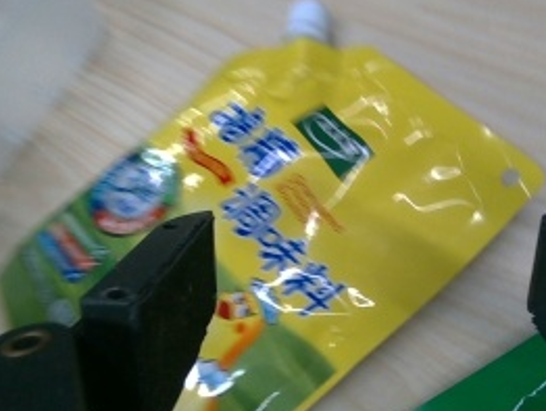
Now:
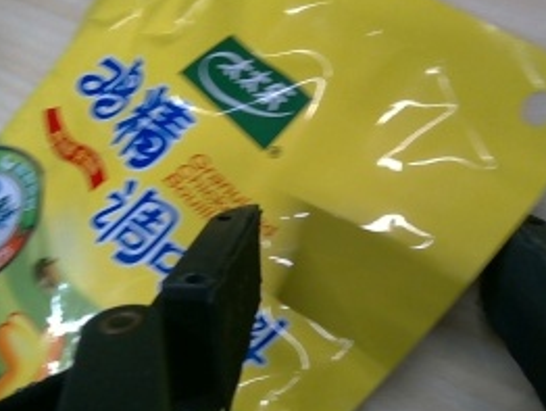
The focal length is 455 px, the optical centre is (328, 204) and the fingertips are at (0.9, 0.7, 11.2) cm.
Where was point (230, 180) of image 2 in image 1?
[314, 193]
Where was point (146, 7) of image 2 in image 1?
[267, 77]
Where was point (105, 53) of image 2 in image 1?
[233, 99]
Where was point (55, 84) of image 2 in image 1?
[191, 112]
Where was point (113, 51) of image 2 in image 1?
[239, 99]
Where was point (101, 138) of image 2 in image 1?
[228, 154]
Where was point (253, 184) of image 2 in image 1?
[329, 198]
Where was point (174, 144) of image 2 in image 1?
[283, 166]
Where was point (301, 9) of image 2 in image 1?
[371, 97]
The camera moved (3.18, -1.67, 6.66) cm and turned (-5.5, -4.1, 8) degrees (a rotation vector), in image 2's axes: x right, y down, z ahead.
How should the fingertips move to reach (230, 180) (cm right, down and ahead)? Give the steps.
In image 1: (314, 193)
Lens distortion: small
Corrected for the turn = (314, 193) rotated by (5.5, 4.1, -8) degrees = (342, 149)
Shift in x = 342 - 230 = 112 px
Pixels from centre = 342 - 328 = 14 px
Depth = (focal length × move right - pixels from centre × move ahead) / shift = (455 × 3.18 - 14 × 6.66) / 112 = (1446.9 - 93.24) / 112 = 1353.66 / 112 = 12.1 cm
Right of the camera = (x - centre x) × depth / focal length = (230 - 328) × 12.1 / 455 = -2.6 cm
Down from the camera = (y - centre y) × depth / focal length = (180 - 204) × 12.1 / 455 = -0.6 cm
From the fingertips = (right, down, depth) - fingertips = (-2.6, -0.6, 12.1) - (0.9, 0.7, 11.2) = (-3.5, -1.3, 0.9) cm
Is that point where the fingertips would close? maybe
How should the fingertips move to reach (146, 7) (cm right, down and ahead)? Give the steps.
In image 1: (267, 77)
Lens distortion: small
Corrected for the turn = (267, 77) rotated by (5.5, 4.1, -8) degrees = (278, 38)
Shift in x = 278 - 146 = 132 px
Pixels from centre = 278 - 328 = -50 px
Depth = (focal length × move right - pixels from centre × move ahead) / shift = (455 × 3.18 - (-50) × 6.66) / 132 = (1446.9 - (-333)) / 132 = 1779.9 / 132 = 13.5 cm
Right of the camera = (x - centre x) × depth / focal length = (146 - 328) × 13.5 / 455 = -5.4 cm
Down from the camera = (y - centre y) × depth / focal length = (7 - 204) × 13.5 / 455 = -5.8 cm
From the fingertips = (right, down, depth) - fingertips = (-5.4, -5.8, 13.5) - (0.9, 0.7, 11.2) = (-6.3, -6.5, 2.3) cm
Is that point where the fingertips would close? no
